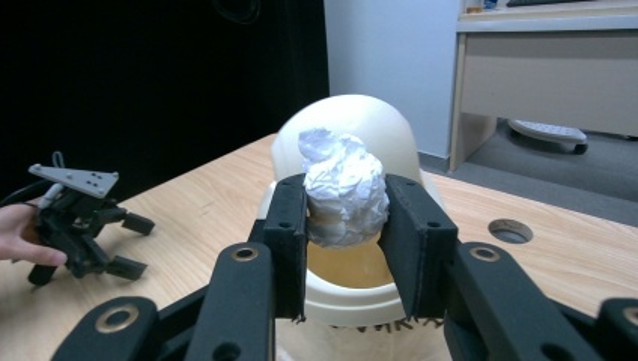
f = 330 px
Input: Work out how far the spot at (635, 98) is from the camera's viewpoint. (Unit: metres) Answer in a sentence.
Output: It's about 1.08 m away.
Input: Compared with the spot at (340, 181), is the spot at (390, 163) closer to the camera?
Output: no
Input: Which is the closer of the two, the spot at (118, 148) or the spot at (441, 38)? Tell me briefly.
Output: Closer: the spot at (118, 148)
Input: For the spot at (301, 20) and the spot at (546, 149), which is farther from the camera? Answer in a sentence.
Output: The spot at (546, 149) is farther.
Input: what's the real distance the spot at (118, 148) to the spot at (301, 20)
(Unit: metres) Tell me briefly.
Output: Approximately 0.86 m.
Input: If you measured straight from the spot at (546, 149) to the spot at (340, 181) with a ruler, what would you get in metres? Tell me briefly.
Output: About 2.02 m apart.
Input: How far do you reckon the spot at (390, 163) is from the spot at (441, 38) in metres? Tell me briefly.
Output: Straight line: 1.40 m.
